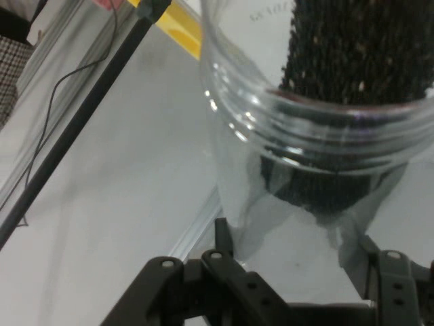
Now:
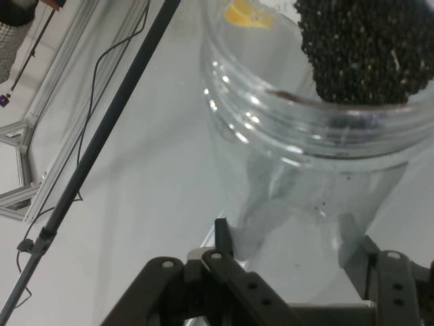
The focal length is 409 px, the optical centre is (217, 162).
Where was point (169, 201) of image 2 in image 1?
[121, 231]
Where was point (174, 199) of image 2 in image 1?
[127, 229]
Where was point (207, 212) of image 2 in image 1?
[160, 244]
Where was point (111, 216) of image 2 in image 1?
[58, 243]
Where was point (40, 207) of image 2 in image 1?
out of view
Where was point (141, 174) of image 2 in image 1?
[94, 201]
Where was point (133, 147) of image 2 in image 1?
[89, 172]
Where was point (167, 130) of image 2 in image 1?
[126, 158]
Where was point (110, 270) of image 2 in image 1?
[51, 302]
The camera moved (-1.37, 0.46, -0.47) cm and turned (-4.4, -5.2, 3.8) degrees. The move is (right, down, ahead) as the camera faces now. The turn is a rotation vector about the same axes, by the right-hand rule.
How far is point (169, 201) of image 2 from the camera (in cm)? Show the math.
Match in image 1: (121, 231)
Lens distortion: small
With the camera's turn undone = (121, 231) rotated by (4.4, 5.2, -3.8) degrees = (164, 203)
Parallax in x = 164 - 169 = -5 px, too small to triangulate
Depth ≈ 125.2 cm
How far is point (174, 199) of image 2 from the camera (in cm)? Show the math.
Match in image 1: (127, 229)
Lens distortion: small
With the camera's turn undone = (127, 229) rotated by (4.4, 5.2, -3.8) degrees = (169, 201)
Parallax in x = 169 - 174 = -5 px, too small to triangulate
Depth ≈ 123.6 cm
